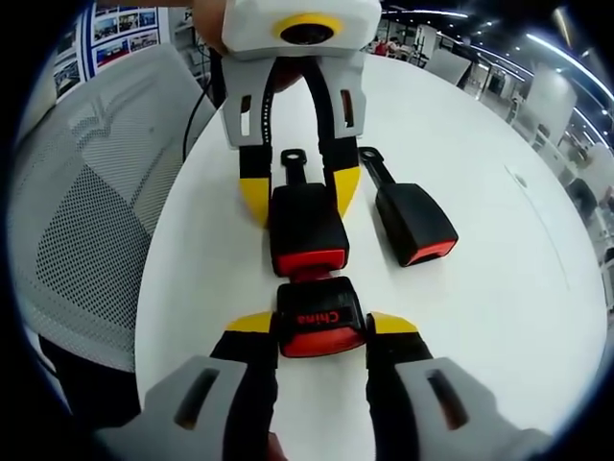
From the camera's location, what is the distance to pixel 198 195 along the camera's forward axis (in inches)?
7.42

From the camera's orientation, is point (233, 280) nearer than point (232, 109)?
No

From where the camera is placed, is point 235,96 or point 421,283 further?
point 421,283

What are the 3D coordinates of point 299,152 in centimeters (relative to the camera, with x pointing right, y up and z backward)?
(-1.5, 8.8, -22.0)

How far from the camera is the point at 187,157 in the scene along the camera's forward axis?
8.98 inches

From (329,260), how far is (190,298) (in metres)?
0.109

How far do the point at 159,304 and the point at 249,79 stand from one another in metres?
0.175

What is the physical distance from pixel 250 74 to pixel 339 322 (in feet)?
0.502

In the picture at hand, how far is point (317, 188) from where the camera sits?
0.158 metres

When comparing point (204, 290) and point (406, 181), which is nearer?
point (204, 290)

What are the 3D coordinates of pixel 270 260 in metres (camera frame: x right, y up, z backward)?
(-0.033, -0.024, -0.152)

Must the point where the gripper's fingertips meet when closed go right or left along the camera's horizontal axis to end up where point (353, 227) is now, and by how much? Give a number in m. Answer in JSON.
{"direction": "right", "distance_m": 0.031}

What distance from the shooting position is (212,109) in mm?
315

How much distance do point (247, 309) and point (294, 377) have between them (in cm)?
5.7

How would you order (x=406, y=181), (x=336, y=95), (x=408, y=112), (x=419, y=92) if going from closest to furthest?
(x=336, y=95) < (x=406, y=181) < (x=408, y=112) < (x=419, y=92)

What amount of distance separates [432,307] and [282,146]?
0.776ft

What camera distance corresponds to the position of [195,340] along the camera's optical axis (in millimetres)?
111

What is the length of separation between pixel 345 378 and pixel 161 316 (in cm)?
14.3

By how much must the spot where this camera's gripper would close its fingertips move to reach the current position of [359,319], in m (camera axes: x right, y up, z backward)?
(0.023, 0.010, 0.019)

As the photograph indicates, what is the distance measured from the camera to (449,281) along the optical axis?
0.477 ft

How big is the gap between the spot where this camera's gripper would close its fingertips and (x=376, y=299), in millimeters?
46

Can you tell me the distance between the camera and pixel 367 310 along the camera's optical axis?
0.132 meters

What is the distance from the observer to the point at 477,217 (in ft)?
0.631

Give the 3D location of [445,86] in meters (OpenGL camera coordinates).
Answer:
(0.578, 0.620, -0.576)

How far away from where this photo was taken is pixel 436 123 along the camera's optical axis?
314 millimetres

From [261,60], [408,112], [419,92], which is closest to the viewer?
[261,60]

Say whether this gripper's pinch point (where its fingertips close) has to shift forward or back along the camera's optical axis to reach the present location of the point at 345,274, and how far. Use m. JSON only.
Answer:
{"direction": "forward", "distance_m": 0.023}
